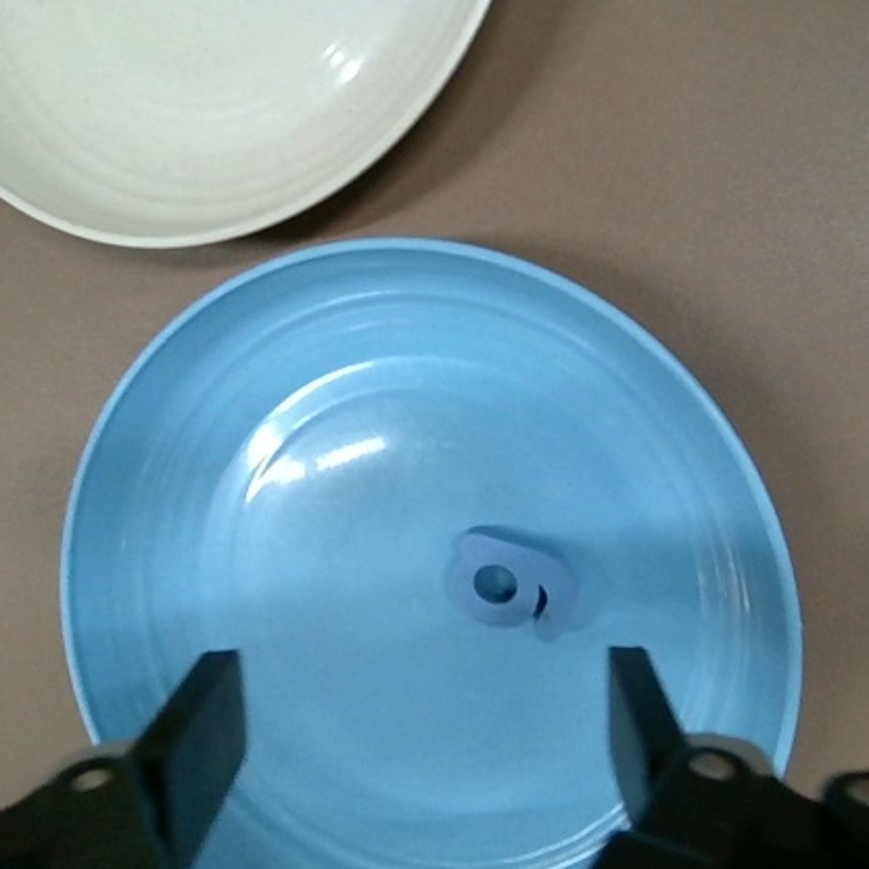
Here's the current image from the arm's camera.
Prompt: In the wrist-mounted camera's frame, is an up or a down shift needed to point at the blue plate at pixel (224, 506)?
Response: up

Prompt: What distance separates the cream plate at pixel (182, 26) from the camera?
Response: 0.234 m

Prompt: Distance from the end of the fingers to the blue letter, please.
Response: 0.052 m

